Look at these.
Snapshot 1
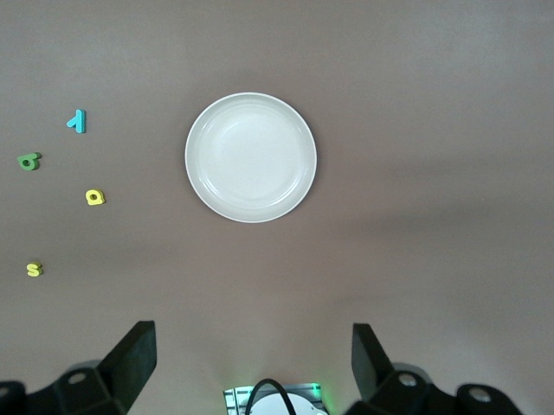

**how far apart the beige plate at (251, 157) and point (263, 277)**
About 216 millimetres

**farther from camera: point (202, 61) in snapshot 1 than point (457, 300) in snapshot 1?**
No

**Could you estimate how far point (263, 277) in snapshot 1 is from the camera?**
About 597 millimetres

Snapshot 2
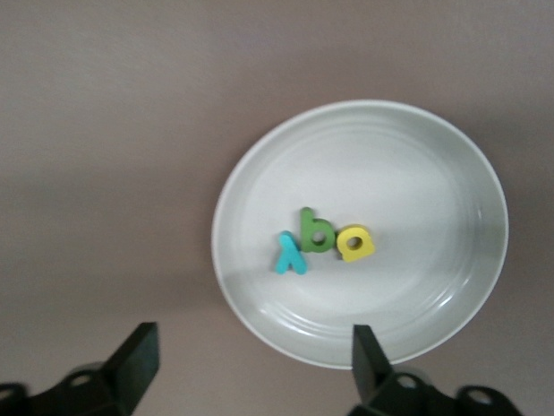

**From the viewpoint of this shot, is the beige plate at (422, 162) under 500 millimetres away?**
Yes

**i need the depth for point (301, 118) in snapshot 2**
About 213 millimetres

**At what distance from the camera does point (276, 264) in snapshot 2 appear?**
About 264 millimetres

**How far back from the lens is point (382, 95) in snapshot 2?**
About 227 millimetres

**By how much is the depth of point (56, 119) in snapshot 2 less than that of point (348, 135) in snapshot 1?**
275 millimetres

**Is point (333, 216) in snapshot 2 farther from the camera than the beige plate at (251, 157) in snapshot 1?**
No

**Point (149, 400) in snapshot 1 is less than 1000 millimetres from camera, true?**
Yes

